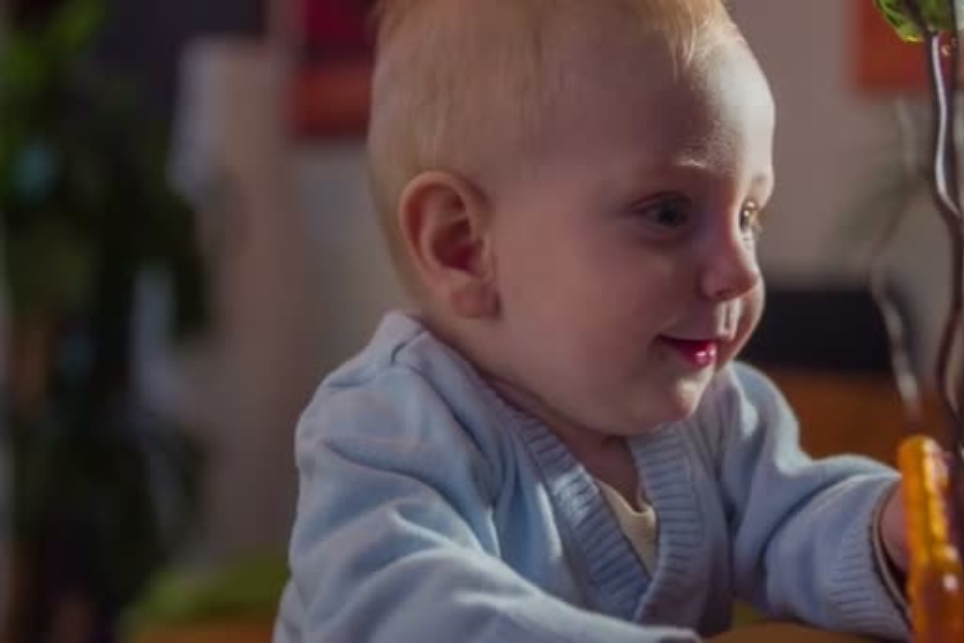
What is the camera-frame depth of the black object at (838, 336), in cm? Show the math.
Edge pixels: (758, 325), (916, 336)
Actual span across the view ≈ 16.7 cm
Span in pixels = √((916 - 758)² + (336 - 325)²) = 158 px
Focal length ≈ 2730 px
Distance = focal length · actual span / span in pixels = 2730 · 16.7 / 158 = 288.6 cm
